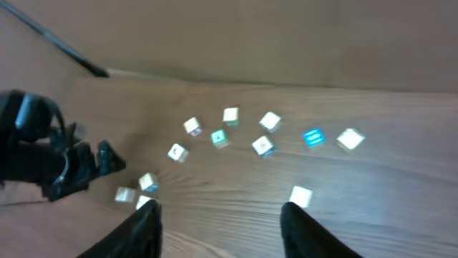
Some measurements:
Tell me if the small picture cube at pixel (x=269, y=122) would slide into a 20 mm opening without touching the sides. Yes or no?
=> No
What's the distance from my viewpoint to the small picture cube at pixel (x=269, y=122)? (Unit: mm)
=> 490 mm
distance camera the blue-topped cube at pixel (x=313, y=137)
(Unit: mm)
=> 444 mm
